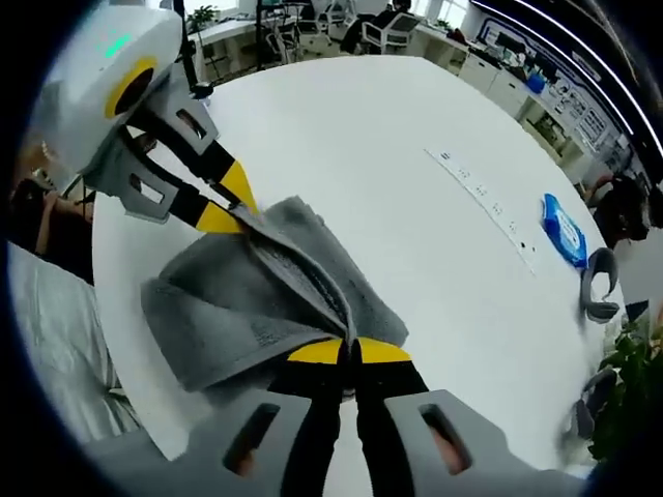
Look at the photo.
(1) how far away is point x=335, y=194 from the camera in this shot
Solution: 25.7 cm
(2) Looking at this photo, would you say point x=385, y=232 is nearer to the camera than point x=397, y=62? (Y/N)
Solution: Y
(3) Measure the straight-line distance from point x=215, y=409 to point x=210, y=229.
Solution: 16.7 cm
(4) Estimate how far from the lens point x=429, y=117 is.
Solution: 37.8 cm
